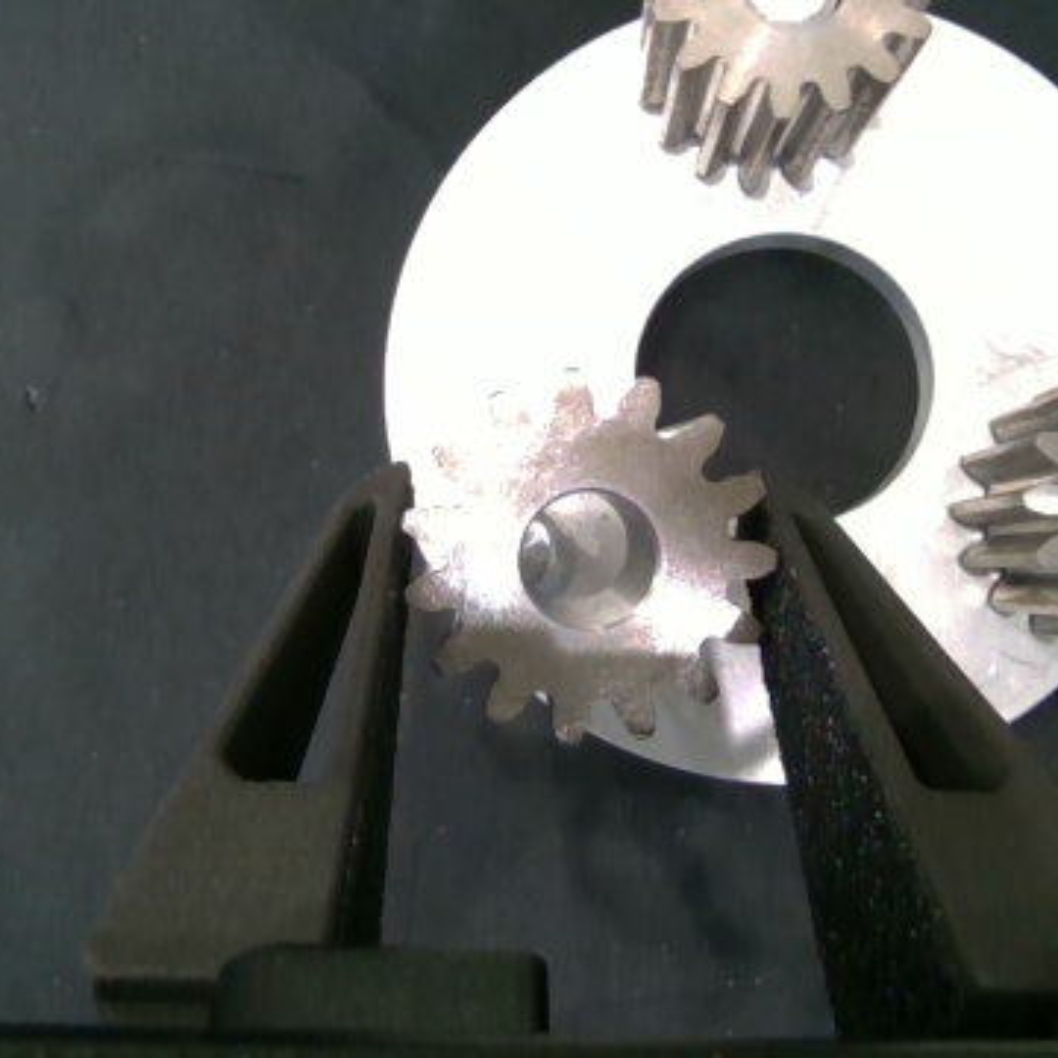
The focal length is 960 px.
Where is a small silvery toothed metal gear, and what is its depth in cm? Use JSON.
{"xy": [774, 72], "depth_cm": 13.7}
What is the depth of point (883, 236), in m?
0.163
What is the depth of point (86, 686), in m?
0.176
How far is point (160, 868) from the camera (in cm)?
6.9
